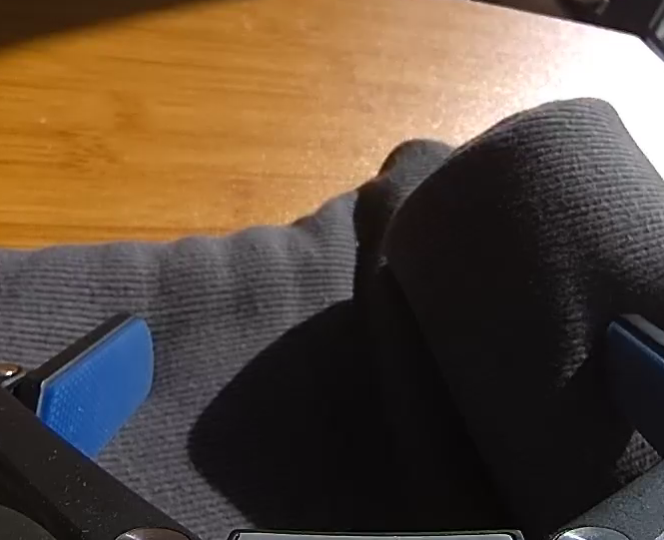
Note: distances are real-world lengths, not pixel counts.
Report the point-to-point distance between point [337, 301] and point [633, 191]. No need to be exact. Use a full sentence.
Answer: Going straight from point [337, 301] to point [633, 191] covers 8 centimeters.
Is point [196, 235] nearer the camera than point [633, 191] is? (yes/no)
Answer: no
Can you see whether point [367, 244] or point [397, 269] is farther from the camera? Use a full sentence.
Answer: When point [367, 244] and point [397, 269] are compared by camera distance, the farther is point [367, 244].
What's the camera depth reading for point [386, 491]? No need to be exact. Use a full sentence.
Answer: Relative to the camera, point [386, 491] sits at a depth of 16 centimeters.
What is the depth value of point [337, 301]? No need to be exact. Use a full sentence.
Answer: The depth of point [337, 301] is 20 centimeters.
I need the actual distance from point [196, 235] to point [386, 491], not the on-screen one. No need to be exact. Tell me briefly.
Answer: Straight-line distance, point [196, 235] to point [386, 491]: 8 centimeters.
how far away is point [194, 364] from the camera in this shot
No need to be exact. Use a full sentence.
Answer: The z-distance from the camera to point [194, 364] is 17 centimeters.
